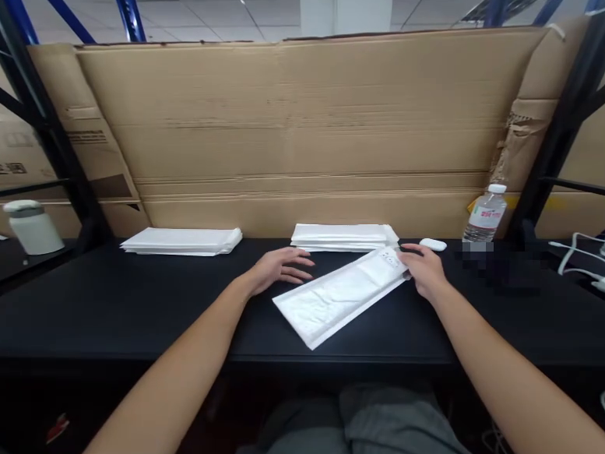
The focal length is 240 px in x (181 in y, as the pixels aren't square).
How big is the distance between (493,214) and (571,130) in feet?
0.916

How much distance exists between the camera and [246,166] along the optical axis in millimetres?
599

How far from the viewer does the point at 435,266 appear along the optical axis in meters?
0.417

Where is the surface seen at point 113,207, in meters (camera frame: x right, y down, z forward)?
(-0.514, -0.073, 0.683)

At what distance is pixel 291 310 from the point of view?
395 millimetres

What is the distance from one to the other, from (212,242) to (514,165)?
76.1 centimetres

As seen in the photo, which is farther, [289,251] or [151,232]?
[151,232]

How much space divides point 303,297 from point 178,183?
19.57 inches

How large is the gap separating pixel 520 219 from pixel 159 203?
958mm

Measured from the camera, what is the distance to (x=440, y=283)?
38.5cm

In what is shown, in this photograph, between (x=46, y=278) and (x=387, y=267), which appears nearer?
(x=387, y=267)

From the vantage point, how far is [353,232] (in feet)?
1.893

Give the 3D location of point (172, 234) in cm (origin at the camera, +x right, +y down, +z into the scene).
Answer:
(-32.7, 2.0, 63.6)

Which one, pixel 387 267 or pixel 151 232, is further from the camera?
pixel 151 232

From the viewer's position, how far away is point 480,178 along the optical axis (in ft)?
1.863

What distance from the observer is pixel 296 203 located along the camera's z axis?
0.640m

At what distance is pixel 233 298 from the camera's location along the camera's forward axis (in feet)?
1.292

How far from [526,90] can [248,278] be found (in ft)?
2.399

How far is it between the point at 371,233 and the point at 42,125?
2.623 ft

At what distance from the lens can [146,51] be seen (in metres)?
0.439

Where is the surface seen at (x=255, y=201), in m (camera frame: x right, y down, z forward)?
(-0.127, -0.093, 0.653)
